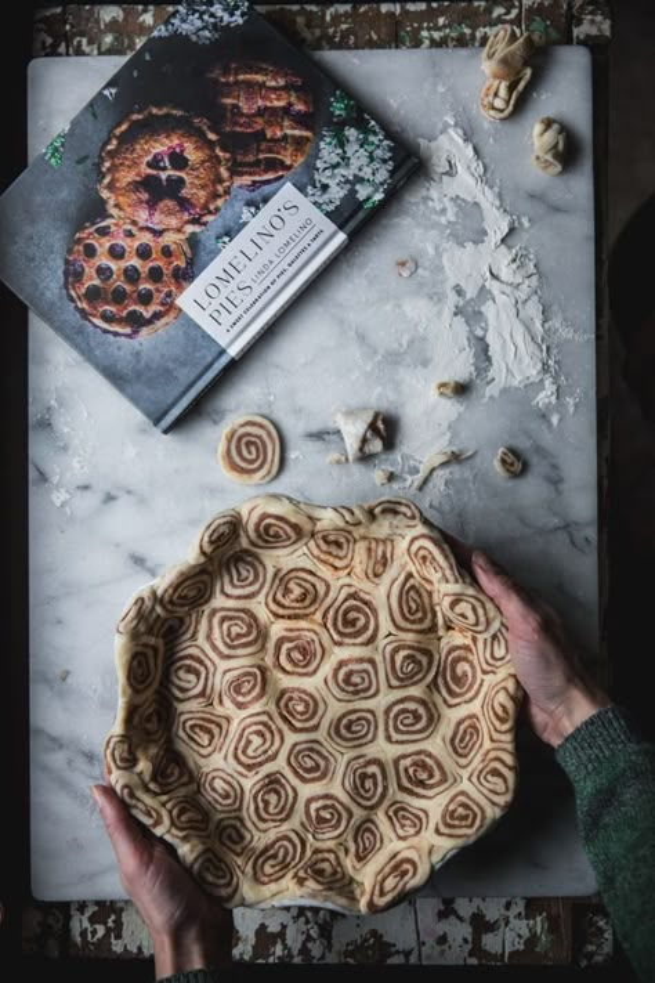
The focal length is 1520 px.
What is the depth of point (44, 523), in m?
1.177
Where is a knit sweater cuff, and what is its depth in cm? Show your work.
Pixel: (596, 743)
Edges: (563, 768), (628, 719)
Size in pixels = sqrt((628 - 563)**2 + (768 - 719)**2) = 81 px
Real size ~ 5.8 cm
Distance from the camera = focal length * real size / size in pixels = 1520 * 5.8 / 81 = 108.8 cm
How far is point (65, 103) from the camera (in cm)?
116.6
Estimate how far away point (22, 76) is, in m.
1.182
